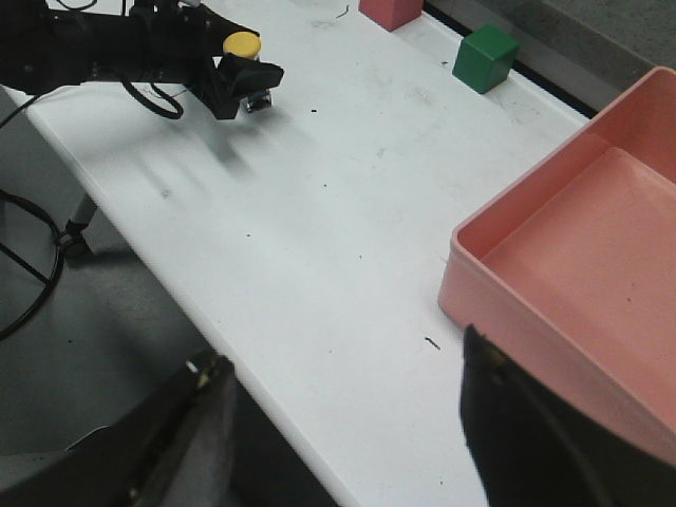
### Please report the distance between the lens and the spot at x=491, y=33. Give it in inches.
23.4 inches

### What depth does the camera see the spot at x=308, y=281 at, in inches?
18.3 inches

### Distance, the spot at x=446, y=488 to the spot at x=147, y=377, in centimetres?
96.3 centimetres

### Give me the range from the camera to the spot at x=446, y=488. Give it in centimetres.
37.9 centimetres

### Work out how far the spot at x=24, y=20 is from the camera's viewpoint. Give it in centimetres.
37.6 centimetres

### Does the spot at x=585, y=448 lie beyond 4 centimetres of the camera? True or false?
True

